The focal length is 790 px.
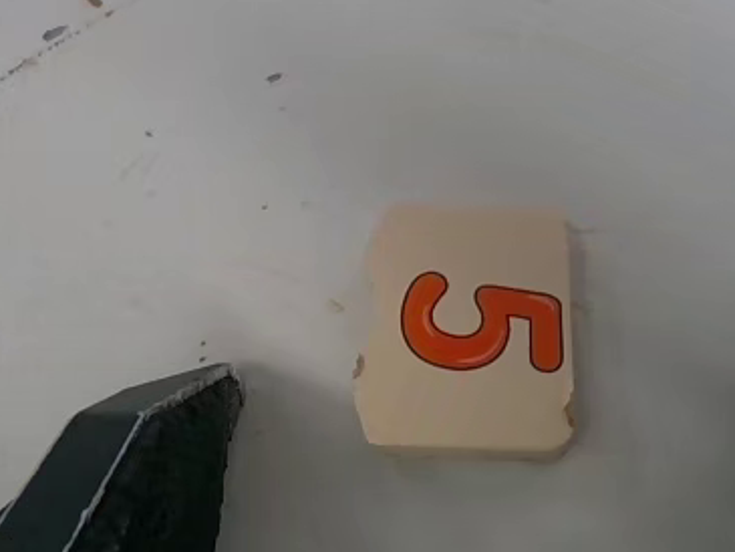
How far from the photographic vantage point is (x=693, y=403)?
97 millimetres

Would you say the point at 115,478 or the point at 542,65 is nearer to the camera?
the point at 115,478

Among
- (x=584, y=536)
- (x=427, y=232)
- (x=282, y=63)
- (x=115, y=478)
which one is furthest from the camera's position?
(x=282, y=63)

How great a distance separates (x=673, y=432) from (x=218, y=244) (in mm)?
68

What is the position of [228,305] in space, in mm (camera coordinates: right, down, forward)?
(-19, 4, 111)

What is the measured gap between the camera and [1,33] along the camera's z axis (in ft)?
0.463

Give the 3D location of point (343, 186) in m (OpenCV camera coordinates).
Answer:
(-0.003, -0.013, 0.119)

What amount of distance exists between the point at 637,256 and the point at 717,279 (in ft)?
0.037

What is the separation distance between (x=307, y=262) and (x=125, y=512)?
0.170ft

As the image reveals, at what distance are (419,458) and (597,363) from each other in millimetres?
26

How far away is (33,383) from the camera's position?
0.354ft

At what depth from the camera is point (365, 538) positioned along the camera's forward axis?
93 millimetres

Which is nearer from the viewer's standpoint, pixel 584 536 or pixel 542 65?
pixel 584 536

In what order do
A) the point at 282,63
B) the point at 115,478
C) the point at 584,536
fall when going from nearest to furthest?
the point at 115,478 → the point at 584,536 → the point at 282,63

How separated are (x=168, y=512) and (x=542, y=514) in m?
0.044

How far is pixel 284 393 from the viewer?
103 millimetres

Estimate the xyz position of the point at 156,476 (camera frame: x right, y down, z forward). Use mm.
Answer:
(-20, 19, 74)

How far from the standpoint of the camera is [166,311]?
4.39 inches

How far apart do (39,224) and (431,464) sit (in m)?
0.068

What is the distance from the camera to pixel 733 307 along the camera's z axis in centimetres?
10.3

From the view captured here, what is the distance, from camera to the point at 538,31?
0.131 meters

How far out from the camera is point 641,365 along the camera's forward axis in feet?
0.329

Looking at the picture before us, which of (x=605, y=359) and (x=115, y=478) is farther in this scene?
(x=605, y=359)
